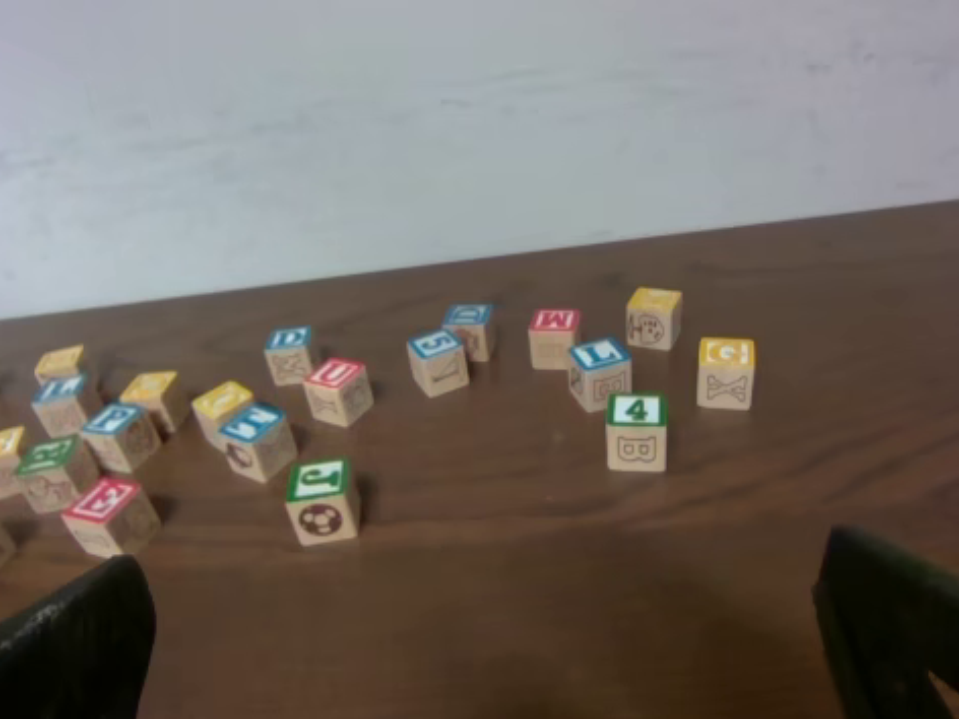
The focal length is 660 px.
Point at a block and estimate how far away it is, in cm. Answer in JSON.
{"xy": [114, 525], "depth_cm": 33.1}
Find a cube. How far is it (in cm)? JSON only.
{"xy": [322, 500], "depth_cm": 32.3}
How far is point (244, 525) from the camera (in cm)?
35.5
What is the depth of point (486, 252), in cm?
62.0
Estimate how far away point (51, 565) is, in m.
0.347
